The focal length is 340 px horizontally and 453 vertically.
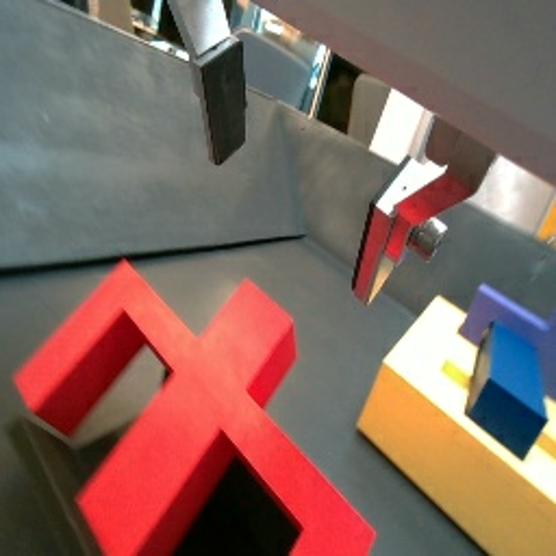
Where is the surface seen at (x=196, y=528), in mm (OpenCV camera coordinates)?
(-37, 92, 165)

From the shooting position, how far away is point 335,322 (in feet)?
1.344

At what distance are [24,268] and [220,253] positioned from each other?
213mm

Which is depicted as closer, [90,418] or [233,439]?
[233,439]

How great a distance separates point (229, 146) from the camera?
0.167 metres

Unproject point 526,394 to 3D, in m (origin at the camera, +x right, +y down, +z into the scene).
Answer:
(0.174, 0.060, 0.229)

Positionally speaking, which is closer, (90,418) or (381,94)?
(90,418)

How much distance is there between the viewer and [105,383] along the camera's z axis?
180 millimetres

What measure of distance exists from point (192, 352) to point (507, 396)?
0.207 m

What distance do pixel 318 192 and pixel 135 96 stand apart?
1.075 ft

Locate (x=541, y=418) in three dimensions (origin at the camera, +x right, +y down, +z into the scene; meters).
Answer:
(0.172, 0.067, 0.213)

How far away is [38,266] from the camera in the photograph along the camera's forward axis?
0.272 m

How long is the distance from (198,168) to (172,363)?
316mm

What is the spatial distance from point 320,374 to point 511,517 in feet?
0.509

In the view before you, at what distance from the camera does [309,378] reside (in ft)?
0.999

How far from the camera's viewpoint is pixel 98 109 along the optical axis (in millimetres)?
340

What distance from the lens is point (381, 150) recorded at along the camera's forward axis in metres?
0.633

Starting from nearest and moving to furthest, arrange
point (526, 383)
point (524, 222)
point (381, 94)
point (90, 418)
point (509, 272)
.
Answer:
1. point (90, 418)
2. point (526, 383)
3. point (509, 272)
4. point (524, 222)
5. point (381, 94)

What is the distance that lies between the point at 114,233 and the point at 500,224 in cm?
49.9

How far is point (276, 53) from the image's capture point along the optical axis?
3.437 ft

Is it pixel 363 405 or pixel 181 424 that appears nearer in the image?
pixel 181 424

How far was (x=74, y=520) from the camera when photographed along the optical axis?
11.9 cm

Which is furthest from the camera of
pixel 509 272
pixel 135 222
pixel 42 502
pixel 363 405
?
pixel 509 272
